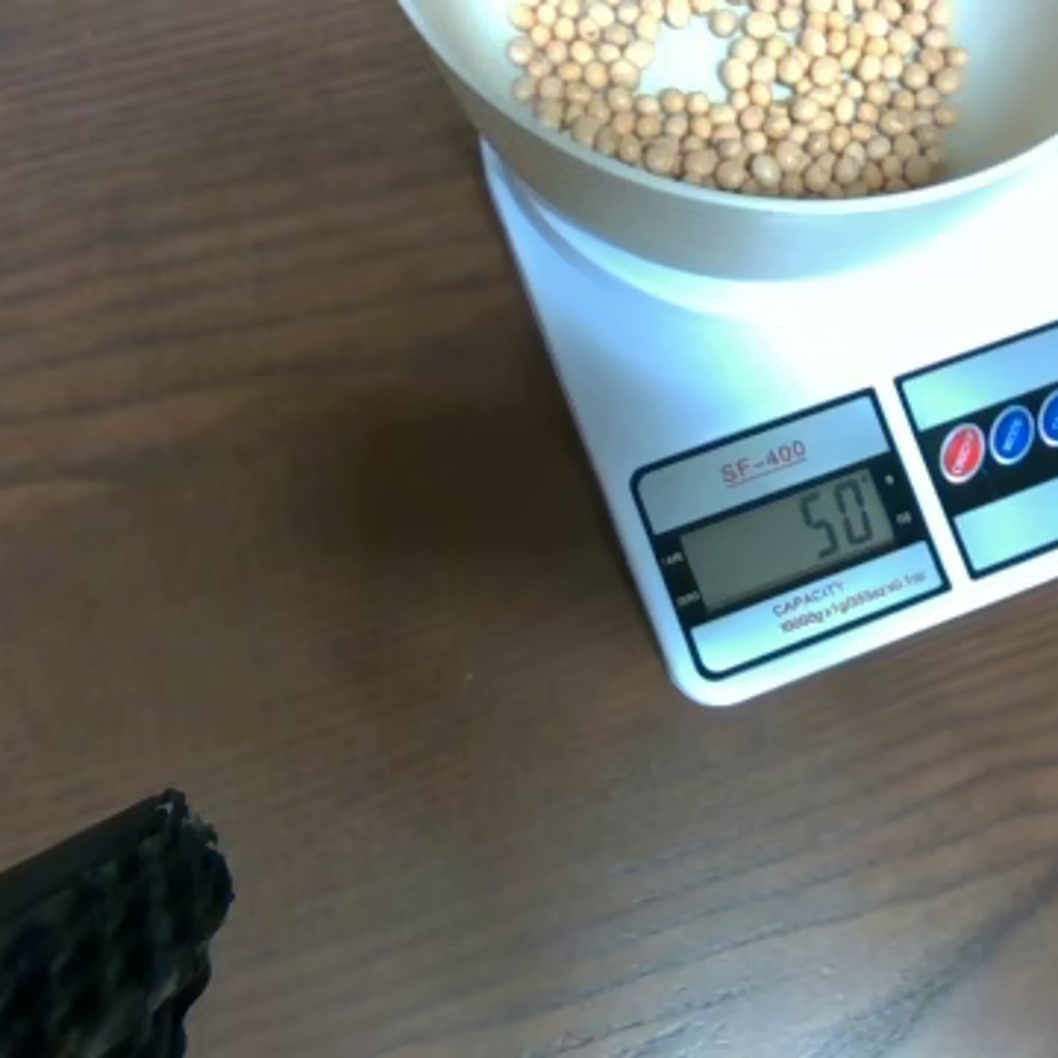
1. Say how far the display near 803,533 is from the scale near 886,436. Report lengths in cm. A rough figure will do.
3 cm
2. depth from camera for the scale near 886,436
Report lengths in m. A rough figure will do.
0.24 m
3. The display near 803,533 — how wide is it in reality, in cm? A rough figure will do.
2 cm
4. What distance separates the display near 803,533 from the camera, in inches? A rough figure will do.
9 in
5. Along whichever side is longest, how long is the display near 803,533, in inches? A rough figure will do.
2 in
